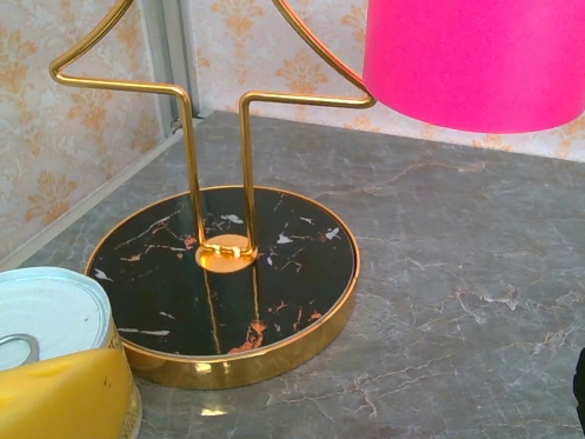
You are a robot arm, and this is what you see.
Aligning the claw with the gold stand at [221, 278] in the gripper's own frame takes 6.7 centimetres left and 7.6 centimetres down.
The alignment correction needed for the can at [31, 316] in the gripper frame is 11.7 centimetres left and 4.1 centimetres down.
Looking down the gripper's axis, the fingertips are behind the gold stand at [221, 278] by 13.9 centimetres.
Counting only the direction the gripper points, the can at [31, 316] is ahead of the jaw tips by 6.5 centimetres.
